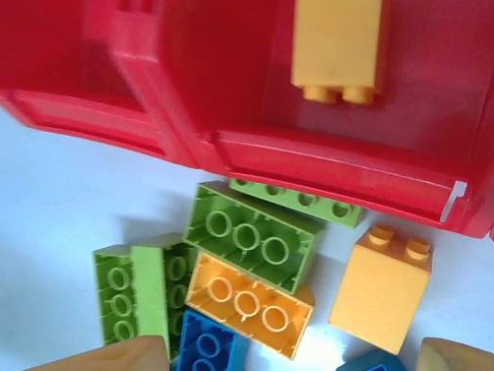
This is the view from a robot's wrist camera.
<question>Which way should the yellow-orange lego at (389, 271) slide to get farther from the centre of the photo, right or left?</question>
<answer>right</answer>
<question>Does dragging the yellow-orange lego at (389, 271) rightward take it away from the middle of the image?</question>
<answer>yes</answer>
